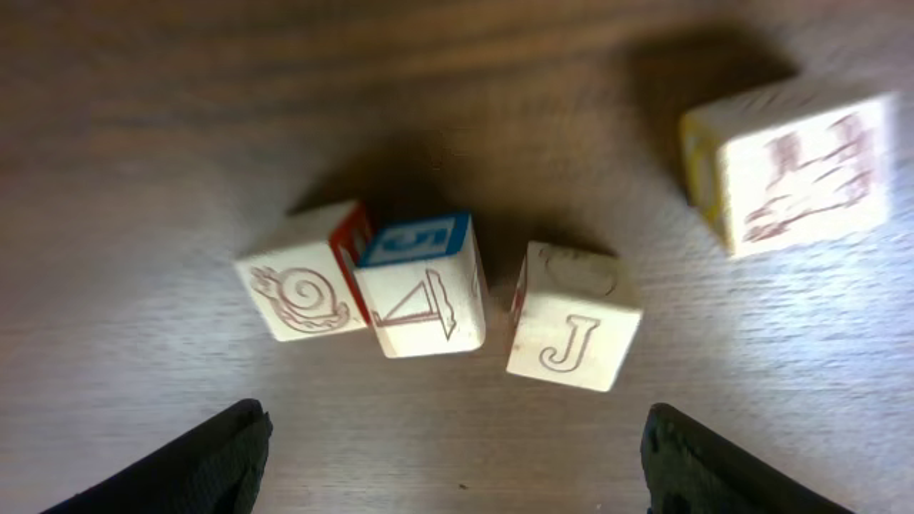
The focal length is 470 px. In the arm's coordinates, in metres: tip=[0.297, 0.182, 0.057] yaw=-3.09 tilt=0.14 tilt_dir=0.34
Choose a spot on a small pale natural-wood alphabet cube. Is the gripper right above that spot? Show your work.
Small pale natural-wood alphabet cube: at (576, 311)
Going straight down, the gripper lands at: (471, 324)
Error right in the picture ≈ 0.027 m
Error up in the picture ≈ 0.007 m
Picture right, in the arm's axes = (cos(yaw), sin(yaw)) = (cos(-3.09), sin(-3.09)) = (-0.999, -0.052)
Picture up, in the arm's axes = (-sin(yaw), cos(yaw)) = (0.052, -0.999)
Move = error right · picture right + error up · picture up = 0.027 · (-0.999, -0.052) + 0.007 · (0.052, -0.999) = (-0.027, -0.008) m
New position = tip + move = (0.297, 0.182) + (-0.027, -0.008) = (0.270, 0.174) m
Length of the move = √((-0.027)² + (-0.008)²) = 0.028 m
Lined up (within 0.02 m)? 0.028 ≥ 0.02, so no
